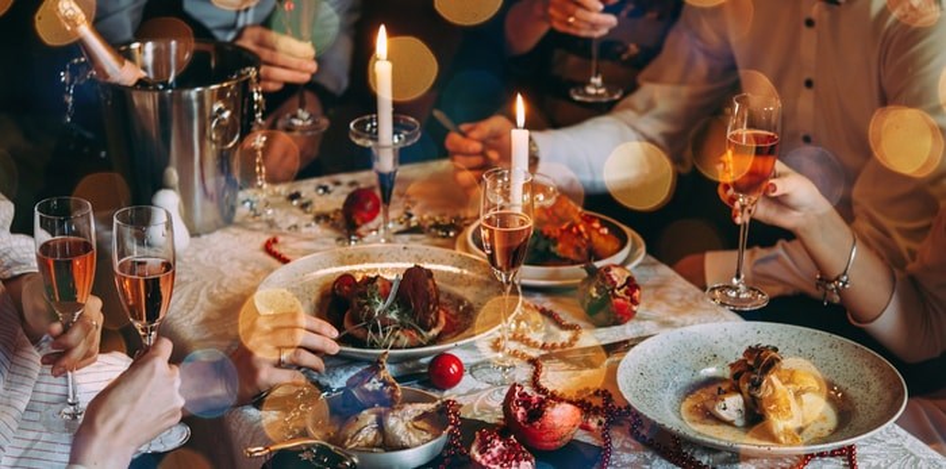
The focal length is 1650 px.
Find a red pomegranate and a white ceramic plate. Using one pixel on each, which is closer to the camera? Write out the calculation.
Red pomegranate: at (539, 418), depth ≈ 145.8 cm
White ceramic plate: at (723, 346), depth ≈ 162.5 cm
Compare the depths: 145.8 < 162.5
Closer: red pomegranate
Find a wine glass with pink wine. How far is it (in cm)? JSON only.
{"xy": [145, 281], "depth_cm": 150.3}
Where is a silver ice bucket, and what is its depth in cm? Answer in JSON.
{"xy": [184, 126], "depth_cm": 191.0}
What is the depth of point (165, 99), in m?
1.881
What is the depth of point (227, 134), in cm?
195.4
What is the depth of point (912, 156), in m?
2.030
